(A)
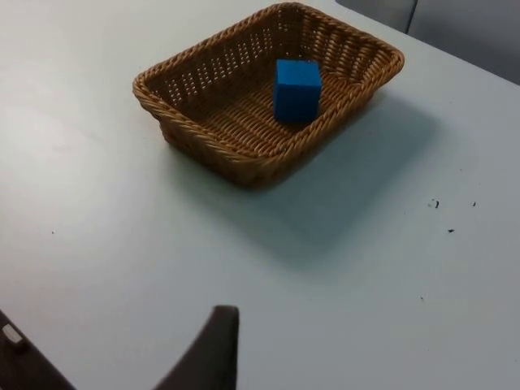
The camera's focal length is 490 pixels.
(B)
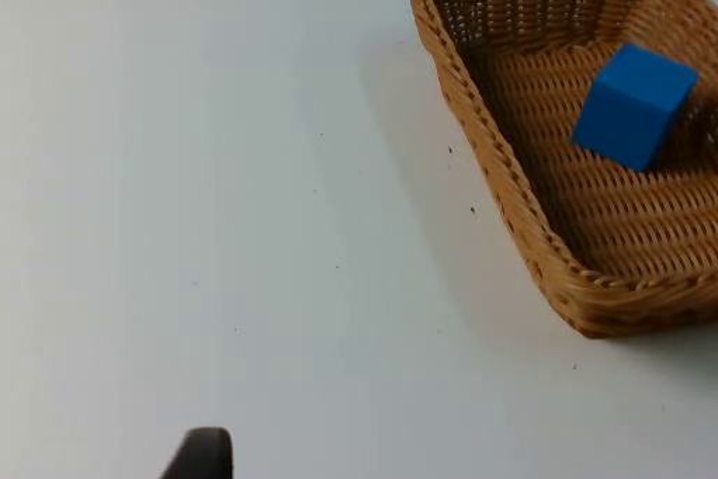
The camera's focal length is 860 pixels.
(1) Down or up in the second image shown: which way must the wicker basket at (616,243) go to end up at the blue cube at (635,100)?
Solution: Up
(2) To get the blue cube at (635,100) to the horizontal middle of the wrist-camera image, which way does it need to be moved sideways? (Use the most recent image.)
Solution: Left
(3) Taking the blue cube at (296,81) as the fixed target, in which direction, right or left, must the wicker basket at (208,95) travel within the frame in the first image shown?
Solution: Right
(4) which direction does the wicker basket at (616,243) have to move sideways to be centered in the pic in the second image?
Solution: Left
